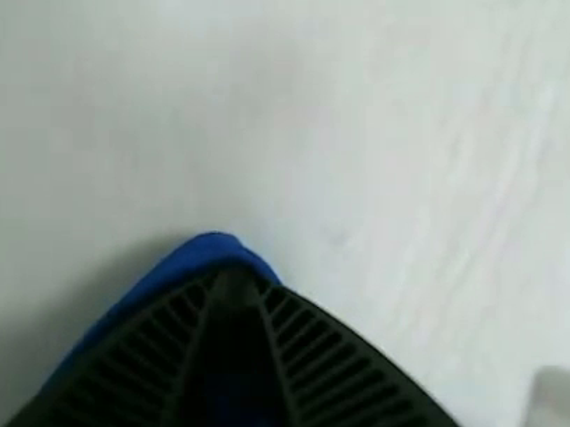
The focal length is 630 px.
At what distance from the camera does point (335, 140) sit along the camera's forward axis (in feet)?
0.439

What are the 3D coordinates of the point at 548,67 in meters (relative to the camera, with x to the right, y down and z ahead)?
(0.058, -0.032, 0.140)

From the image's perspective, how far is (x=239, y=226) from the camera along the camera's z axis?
131mm

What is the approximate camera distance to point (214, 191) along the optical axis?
13.1 cm

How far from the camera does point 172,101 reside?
0.131m

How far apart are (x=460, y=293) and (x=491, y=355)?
0.56 inches

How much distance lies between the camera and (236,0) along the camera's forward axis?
0.134 meters

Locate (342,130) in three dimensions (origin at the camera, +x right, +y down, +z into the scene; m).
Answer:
(0.012, -0.018, 0.134)

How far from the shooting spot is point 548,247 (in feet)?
0.450

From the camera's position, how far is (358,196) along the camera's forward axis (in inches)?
5.26

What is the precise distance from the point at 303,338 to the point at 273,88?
0.055 metres

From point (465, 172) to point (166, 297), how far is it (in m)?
0.068

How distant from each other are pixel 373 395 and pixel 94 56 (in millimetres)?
87

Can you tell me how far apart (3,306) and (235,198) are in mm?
51

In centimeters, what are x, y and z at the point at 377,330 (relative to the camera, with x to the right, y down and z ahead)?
(1.9, 2.4, 13.2)

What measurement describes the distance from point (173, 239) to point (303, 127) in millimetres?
36

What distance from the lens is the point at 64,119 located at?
0.128 meters

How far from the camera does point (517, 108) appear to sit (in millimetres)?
138
